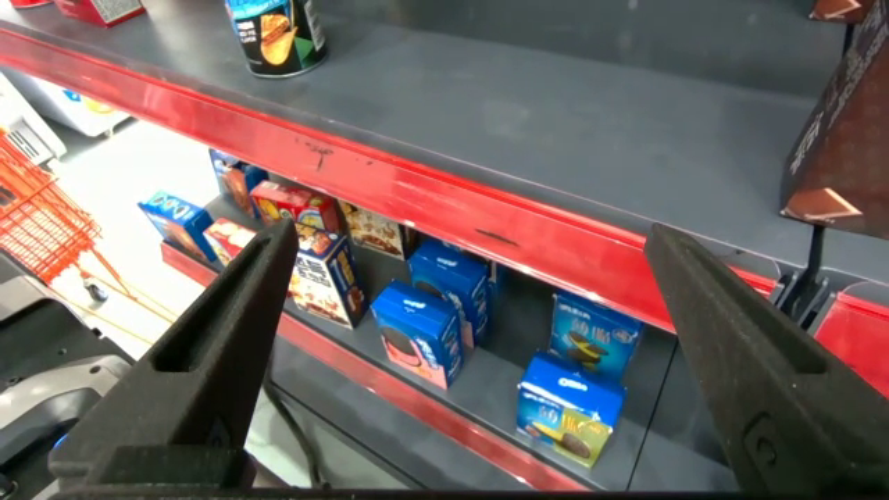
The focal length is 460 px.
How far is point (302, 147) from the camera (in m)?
0.317
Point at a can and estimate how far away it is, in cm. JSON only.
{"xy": [275, 25], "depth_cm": 32.7}
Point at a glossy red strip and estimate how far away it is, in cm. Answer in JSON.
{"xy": [391, 388], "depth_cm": 62.5}
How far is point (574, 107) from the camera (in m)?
0.291
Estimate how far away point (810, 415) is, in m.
0.069
